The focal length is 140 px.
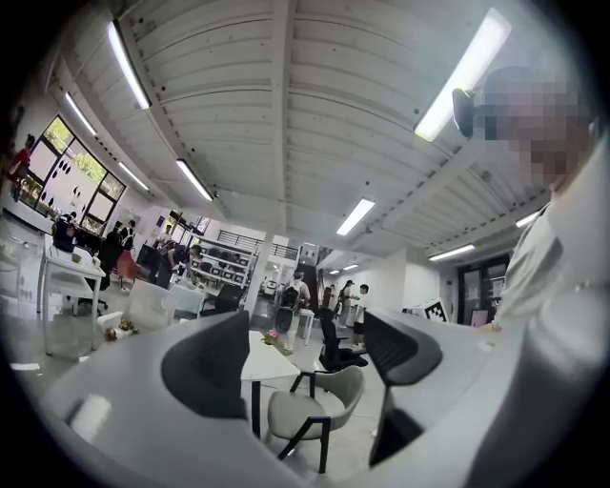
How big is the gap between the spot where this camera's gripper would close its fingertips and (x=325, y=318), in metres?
1.839

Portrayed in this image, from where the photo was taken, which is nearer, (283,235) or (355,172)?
(355,172)

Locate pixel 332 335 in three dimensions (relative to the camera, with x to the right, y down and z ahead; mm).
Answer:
(296, 1151, 1558)

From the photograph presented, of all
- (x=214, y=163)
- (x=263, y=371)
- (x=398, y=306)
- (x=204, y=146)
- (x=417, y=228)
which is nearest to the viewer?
(x=263, y=371)

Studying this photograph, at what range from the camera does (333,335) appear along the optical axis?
154.8 centimetres

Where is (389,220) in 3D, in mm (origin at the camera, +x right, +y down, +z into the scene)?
(1535, -392, 2473)

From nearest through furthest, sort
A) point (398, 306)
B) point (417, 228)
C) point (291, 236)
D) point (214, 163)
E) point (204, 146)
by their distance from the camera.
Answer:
point (204, 146)
point (214, 163)
point (417, 228)
point (398, 306)
point (291, 236)

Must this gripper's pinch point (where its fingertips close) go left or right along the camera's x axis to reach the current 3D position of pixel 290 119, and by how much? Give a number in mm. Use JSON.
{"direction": "left", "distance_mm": 210}

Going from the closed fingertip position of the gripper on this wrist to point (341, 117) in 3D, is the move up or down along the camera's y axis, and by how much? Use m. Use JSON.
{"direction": "up", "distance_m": 1.363}

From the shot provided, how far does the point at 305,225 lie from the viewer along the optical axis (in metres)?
3.905

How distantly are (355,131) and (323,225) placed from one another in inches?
98.21

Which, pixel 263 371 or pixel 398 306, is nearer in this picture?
pixel 263 371

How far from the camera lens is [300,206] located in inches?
117.69

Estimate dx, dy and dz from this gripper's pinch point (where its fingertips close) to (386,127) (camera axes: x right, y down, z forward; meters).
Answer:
(0.827, -1.271, 1.055)

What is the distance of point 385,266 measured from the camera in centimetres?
412.3

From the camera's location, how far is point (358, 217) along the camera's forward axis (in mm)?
2176

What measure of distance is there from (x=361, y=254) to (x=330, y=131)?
365.8cm

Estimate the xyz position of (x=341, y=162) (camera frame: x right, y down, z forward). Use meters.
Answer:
(0.460, -1.080, 1.782)

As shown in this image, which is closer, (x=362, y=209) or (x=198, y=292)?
(x=362, y=209)

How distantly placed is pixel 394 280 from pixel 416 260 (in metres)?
0.858

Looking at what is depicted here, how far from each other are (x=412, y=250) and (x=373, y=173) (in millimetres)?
2850

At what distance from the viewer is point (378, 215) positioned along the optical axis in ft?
8.852

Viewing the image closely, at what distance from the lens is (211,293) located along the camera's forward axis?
2976mm

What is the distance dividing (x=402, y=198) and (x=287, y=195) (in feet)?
6.962

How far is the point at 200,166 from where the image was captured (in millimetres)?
2279

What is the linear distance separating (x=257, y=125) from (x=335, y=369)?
320.8 centimetres

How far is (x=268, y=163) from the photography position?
2063mm
